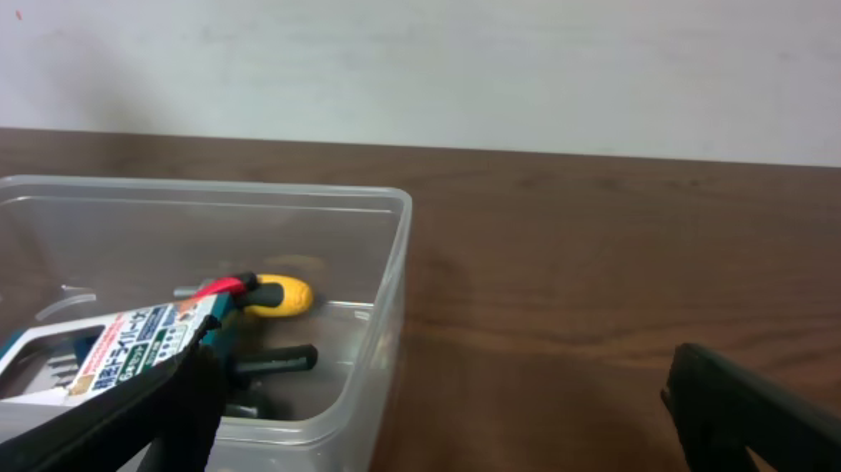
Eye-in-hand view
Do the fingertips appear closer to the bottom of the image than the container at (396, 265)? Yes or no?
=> yes
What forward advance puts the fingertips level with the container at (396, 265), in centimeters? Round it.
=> 14
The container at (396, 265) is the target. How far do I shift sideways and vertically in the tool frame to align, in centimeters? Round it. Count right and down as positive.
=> (-3, 6)
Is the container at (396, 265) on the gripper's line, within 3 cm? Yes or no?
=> no
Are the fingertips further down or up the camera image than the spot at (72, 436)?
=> up
